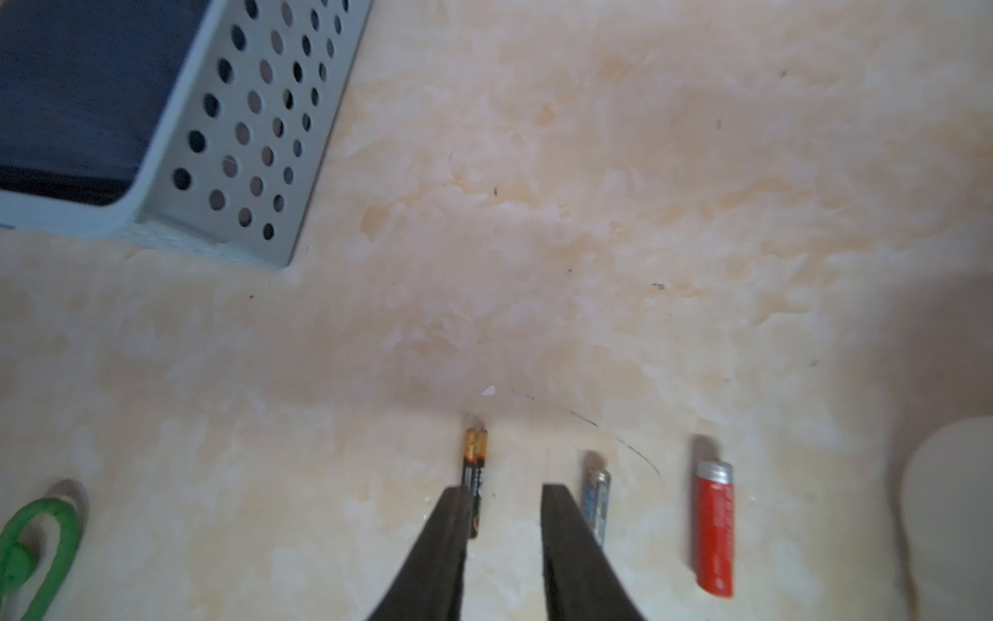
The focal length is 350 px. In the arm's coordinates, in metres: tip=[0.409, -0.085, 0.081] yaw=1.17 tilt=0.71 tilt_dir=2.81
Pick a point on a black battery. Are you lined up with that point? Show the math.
Black battery: pixel (475, 472)
Spot straight below the gripper: (509, 458)
Error right in the image ≈ -0.016 m
Error up in the image ≈ -0.004 m
Image right, in the arm's axes = (cos(yaw), sin(yaw)) = (cos(1.17), sin(1.17)) = (0.390, 0.921)
Image up, in the arm's axes = (-sin(yaw), cos(yaw)) = (-0.921, 0.390)
Move = error right × image right + error up × image up = -0.016 × (0.390, 0.921) + (-0.004) × (-0.921, 0.390) = (-0.003, -0.016) m
Goal = tip + move = (0.409, -0.085) + (-0.003, -0.016) = (0.406, -0.101) m
Length of the move = √((-0.003)² + (-0.016)²) = 0.016 m
Lined up (within 0.02 m)? 0.016 < 0.02, so yes
